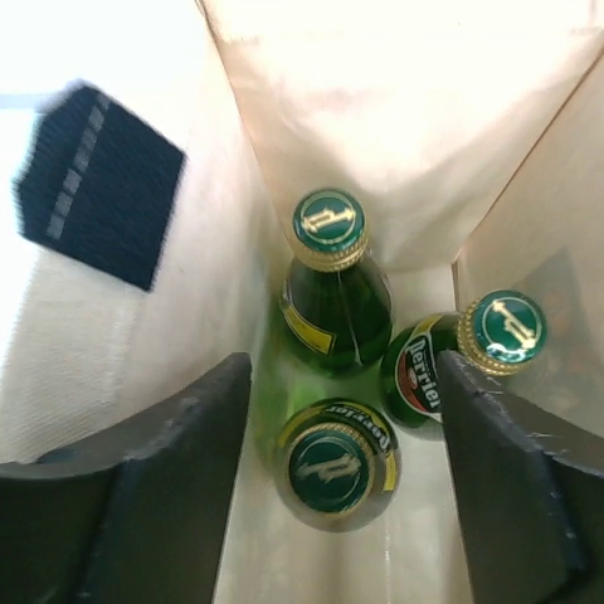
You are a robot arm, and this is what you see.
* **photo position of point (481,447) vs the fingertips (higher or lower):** lower
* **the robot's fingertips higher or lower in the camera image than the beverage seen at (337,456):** higher
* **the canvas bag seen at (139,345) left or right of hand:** left
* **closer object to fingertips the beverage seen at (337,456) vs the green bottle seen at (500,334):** the beverage
